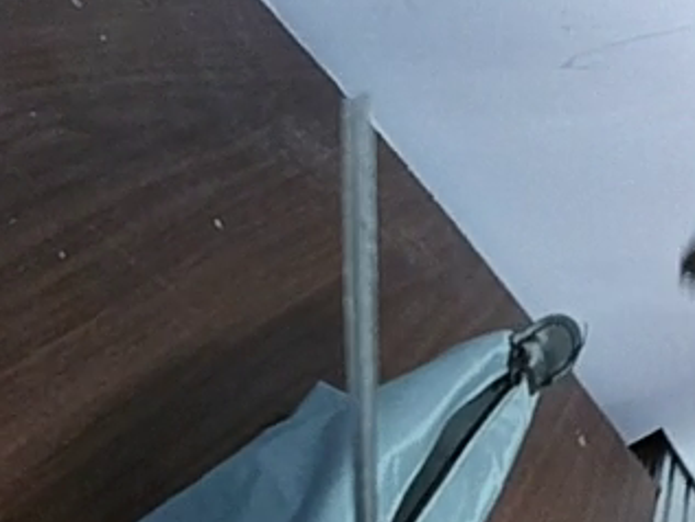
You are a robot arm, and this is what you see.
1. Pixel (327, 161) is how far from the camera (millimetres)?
Roughly 536 mm.
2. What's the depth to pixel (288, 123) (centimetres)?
Somewhere near 52.8 cm.
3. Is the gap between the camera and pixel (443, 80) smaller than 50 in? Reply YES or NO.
YES.
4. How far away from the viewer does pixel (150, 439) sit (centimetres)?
Looks like 29.7 cm.
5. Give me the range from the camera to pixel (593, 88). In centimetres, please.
59.5 cm or so.
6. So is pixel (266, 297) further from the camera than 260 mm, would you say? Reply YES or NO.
YES.
